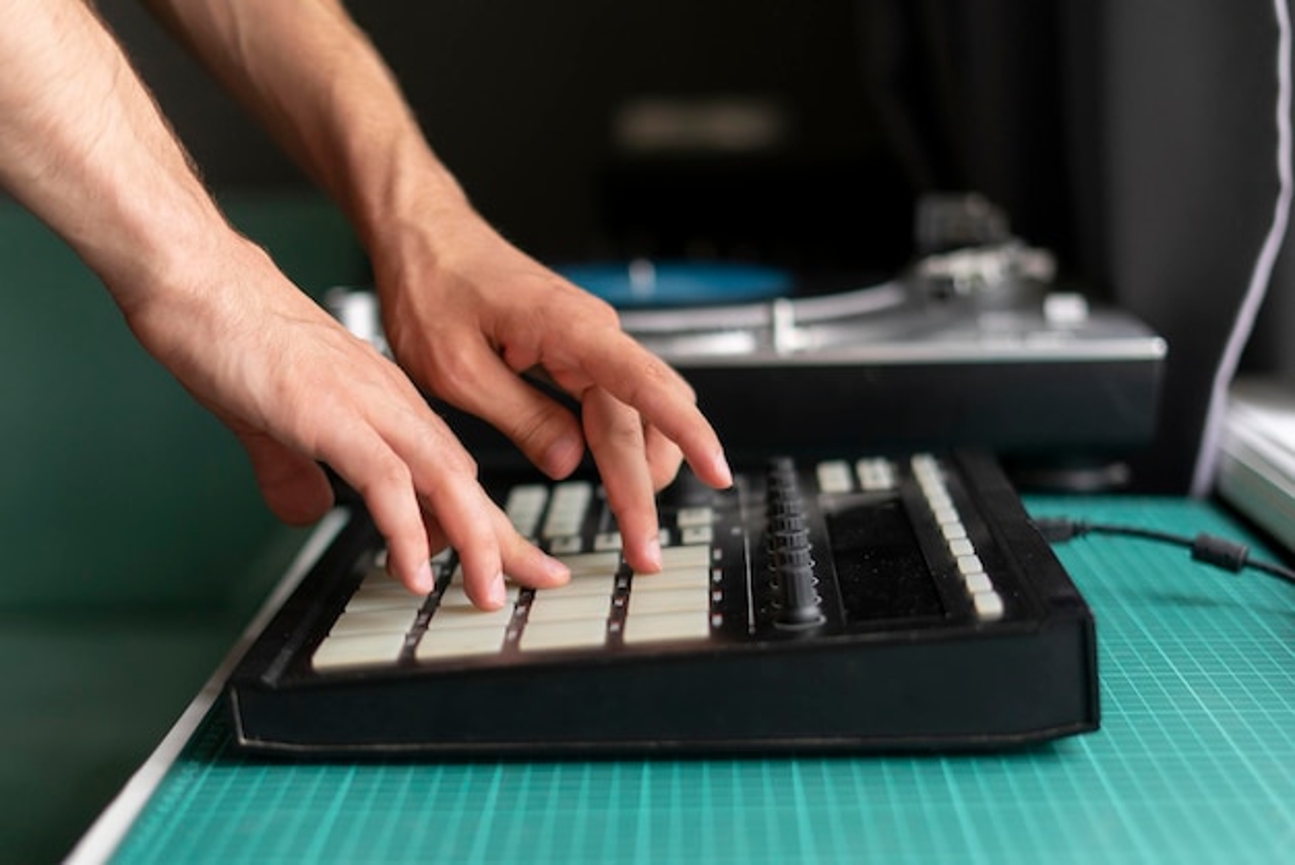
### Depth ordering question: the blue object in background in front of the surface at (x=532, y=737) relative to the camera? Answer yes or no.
no

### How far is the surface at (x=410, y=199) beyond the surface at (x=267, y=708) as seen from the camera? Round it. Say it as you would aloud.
twenty-three centimetres

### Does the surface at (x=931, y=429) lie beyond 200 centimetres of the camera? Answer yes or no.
no

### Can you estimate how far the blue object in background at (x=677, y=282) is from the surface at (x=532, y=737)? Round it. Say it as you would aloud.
sixty centimetres

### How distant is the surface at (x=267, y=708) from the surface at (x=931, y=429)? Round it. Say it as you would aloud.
thirty-six centimetres

